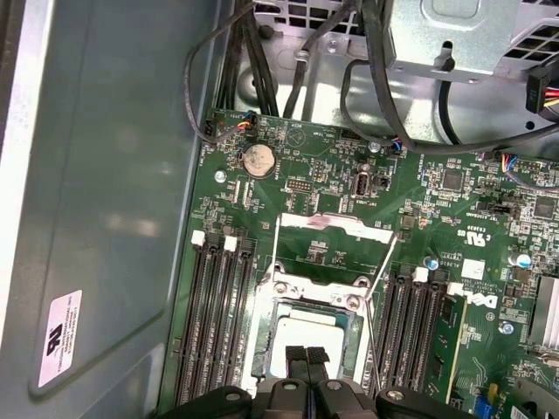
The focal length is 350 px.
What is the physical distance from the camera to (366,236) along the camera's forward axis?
0.221 m

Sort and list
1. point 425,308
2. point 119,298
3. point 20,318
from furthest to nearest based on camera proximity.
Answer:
1. point 425,308
2. point 119,298
3. point 20,318

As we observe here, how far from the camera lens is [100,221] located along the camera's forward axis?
0.133 m

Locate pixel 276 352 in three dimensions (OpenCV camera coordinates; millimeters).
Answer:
(-1, 86, 217)

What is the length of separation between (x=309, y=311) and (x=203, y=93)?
0.153 metres

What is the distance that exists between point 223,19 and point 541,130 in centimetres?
20.4

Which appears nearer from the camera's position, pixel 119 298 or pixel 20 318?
pixel 20 318

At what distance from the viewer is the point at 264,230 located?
22.5cm

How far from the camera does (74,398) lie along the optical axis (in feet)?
0.442

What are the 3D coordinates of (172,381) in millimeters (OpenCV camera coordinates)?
(-70, 112, 229)

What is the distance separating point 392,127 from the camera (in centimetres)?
18.0

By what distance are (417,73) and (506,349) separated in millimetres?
182

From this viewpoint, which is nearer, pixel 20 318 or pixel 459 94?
pixel 20 318

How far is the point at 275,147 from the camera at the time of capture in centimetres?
22.4

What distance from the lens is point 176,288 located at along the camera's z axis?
0.229 m

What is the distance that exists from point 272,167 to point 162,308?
112 millimetres

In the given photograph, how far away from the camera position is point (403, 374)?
217 millimetres
